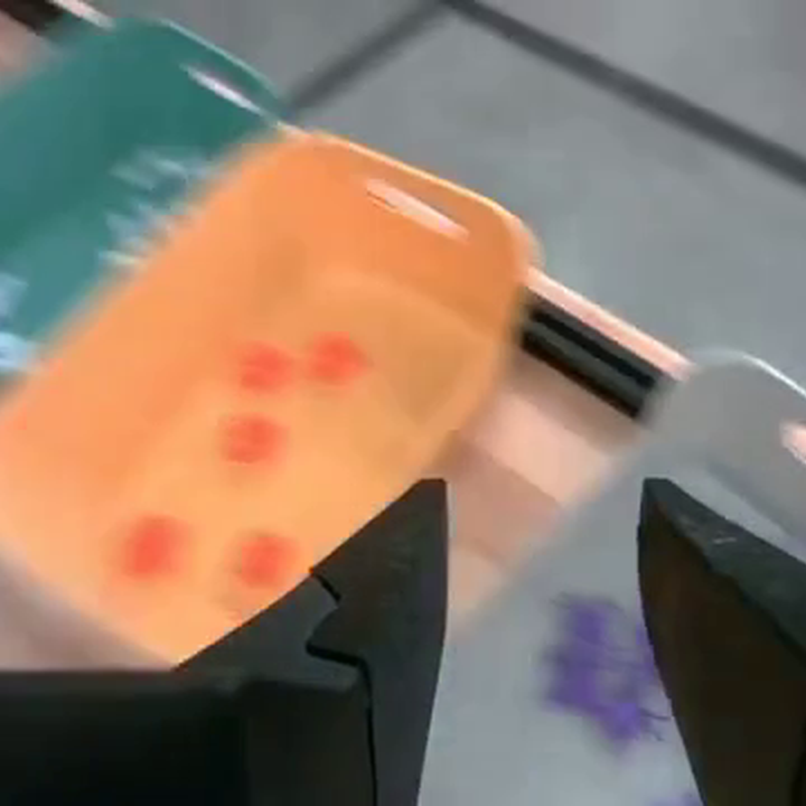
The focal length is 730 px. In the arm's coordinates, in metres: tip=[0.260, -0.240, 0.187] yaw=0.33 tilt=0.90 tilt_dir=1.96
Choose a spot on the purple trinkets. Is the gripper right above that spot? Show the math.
Purple trinkets: pixel (596, 663)
Where the gripper would land: (554, 714)
Error right in the image ≈ 0.017 m
Error up in the image ≈ 0.019 m
Image right, in the arm's axes = (cos(yaw), sin(yaw)) = (cos(0.33), sin(0.33)) = (0.946, 0.324)
Image up, in the arm's axes = (-sin(yaw), cos(yaw)) = (-0.324, 0.946)
Move = error right × image right + error up × image up = 0.017 × (0.946, 0.324) + 0.019 × (-0.324, 0.946) = (0.010, 0.023) m
Goal = tip + move = (0.260, -0.240) + (0.010, 0.023) = (0.270, -0.217) m
Distance to move = √(0.010² + 0.023²) = 0.025 m
Lined up (within 0.02 m)? 0.025 ≥ 0.02, so no
